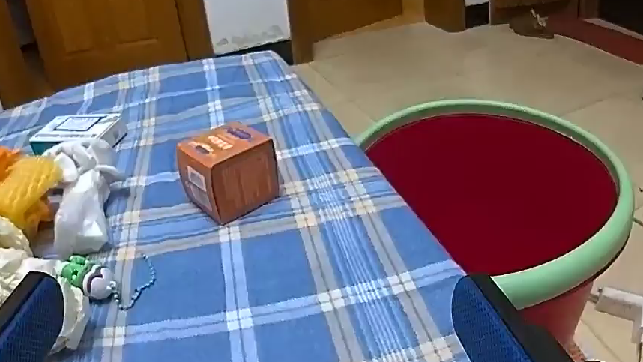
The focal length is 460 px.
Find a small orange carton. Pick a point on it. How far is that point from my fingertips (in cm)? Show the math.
Where the fingertips would meet: at (265, 269), depth ≈ 12.9 cm
Small orange carton: at (228, 165), depth ≈ 27.7 cm
Forward = object depth − fingertip depth = 27.7 − 12.9 = 14.8 cm
Right of the fingertips ≈ -2.1 cm
Down from the fingertips ≈ -2.2 cm
Straight-line distance = √(forward² + right² + down²) = √(14.8² + (-2.1)² + (-2.2)²) = 15.1 cm
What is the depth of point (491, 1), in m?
2.243
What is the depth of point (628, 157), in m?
1.097
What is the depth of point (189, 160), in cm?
28.8
